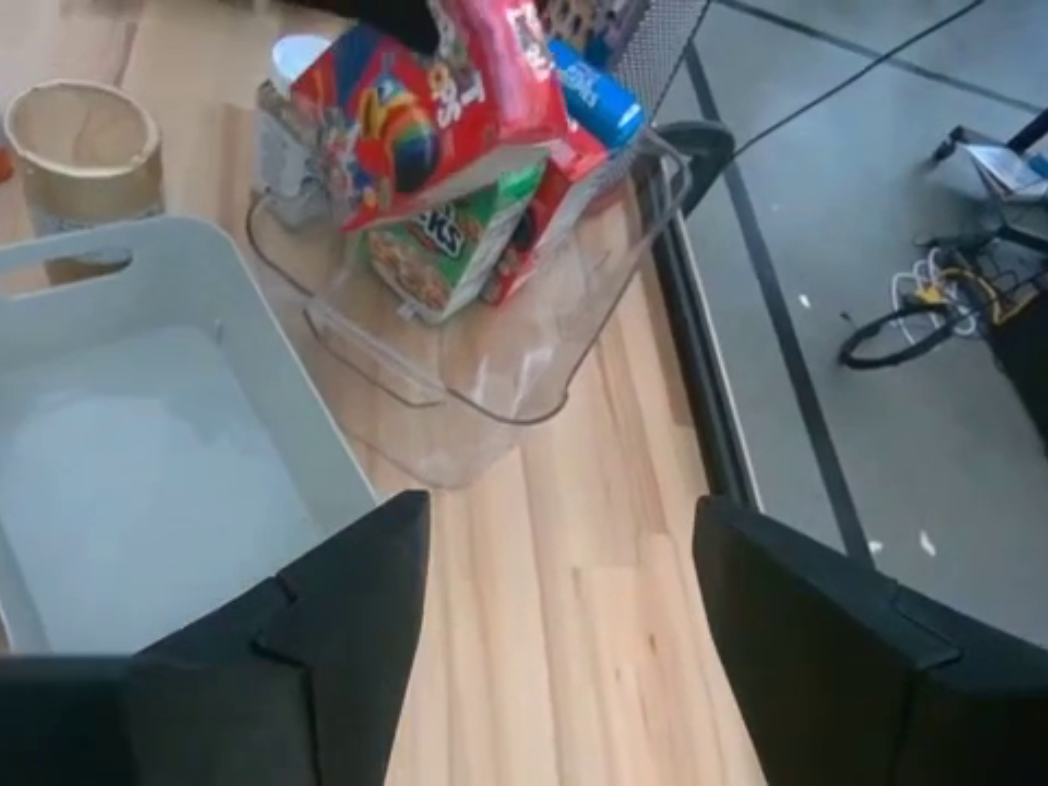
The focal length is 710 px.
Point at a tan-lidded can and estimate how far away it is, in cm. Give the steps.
Pixel: (86, 134)
Edge pixels: (74, 82), (100, 223)
Apparent span = sqrt((100 - 74)^2 + (223 - 82)^2) = 143 px
Real span: about 6.4 cm
Distance = focal length * real span / apparent span = 710 * 6.4 / 143 = 31.8 cm
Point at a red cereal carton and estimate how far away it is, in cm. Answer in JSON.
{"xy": [439, 121], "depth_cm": 26.9}
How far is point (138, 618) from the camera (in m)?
0.314
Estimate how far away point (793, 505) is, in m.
1.615
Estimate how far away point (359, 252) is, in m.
0.458
